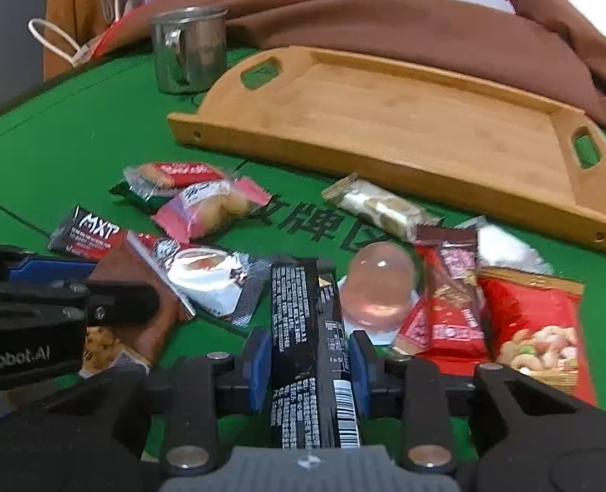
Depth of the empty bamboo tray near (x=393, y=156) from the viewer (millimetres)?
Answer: 273 mm
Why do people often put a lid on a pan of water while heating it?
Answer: A lid keeps the heat in, so the water boils faster.
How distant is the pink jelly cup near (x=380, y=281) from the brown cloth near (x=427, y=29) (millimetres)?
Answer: 490 mm
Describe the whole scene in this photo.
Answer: Assorted wrapped snacks are scattered on a green surface, with a tray and a mug behind them. A brown cloth lies along the far side. Black gripper jaws with blue pads reach in from the bottom around a dark packet.
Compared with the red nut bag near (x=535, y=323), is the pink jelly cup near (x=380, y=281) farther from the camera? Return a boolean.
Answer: true
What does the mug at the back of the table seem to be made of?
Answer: The mug seems to be made of shiny metal.
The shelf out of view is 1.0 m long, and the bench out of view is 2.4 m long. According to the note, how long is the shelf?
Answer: The shelf is 1.0 m long.
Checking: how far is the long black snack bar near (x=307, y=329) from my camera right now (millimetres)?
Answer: 151 mm
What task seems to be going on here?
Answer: A gripper seems to be picking up a black snack packet from the table.
